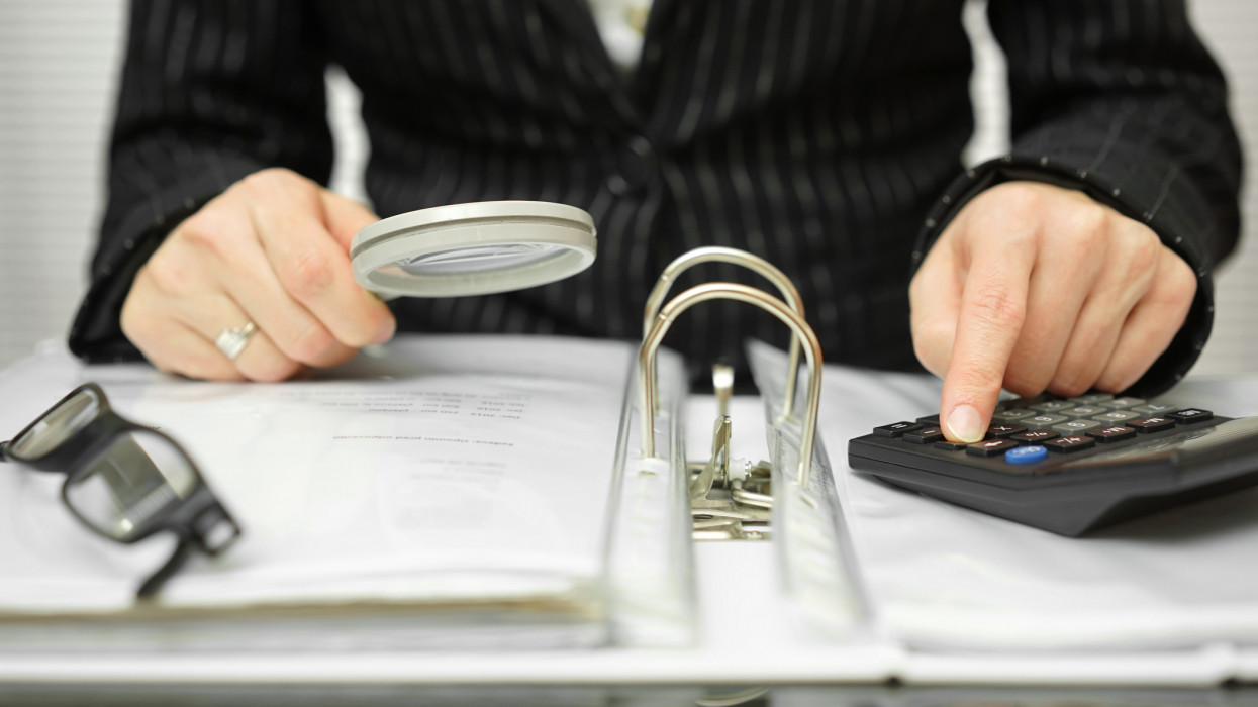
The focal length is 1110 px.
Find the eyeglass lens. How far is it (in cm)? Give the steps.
Pixel: (131, 485)
Endpoints: (76, 511), (185, 457)
Apparent size = sqrt((185 - 76)**2 + (511 - 457)**2) = 122 px
Physical size ~ 3.3 cm
Distance from the camera = focal length * physical size / apparent size = 1110 * 3.3 / 122 = 30.0 cm
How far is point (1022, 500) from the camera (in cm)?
32.4
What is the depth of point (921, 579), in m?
0.295
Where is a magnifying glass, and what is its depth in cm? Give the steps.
Pixel: (473, 249)
Endpoints: (350, 260), (594, 234)
Apparent size = sqrt((594 - 350)**2 + (260 - 234)**2) = 245 px
Physical size ~ 8.4 cm
Distance from the camera = focal length * physical size / apparent size = 1110 * 8.4 / 245 = 38.1 cm
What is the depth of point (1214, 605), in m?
0.282
